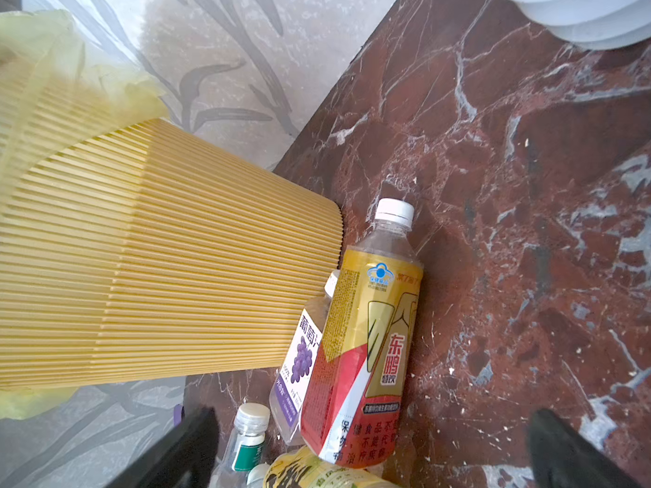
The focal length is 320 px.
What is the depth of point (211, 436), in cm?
9.1
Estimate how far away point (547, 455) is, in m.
0.08
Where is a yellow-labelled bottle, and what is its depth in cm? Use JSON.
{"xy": [352, 399], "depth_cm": 21.8}
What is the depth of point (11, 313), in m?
0.20
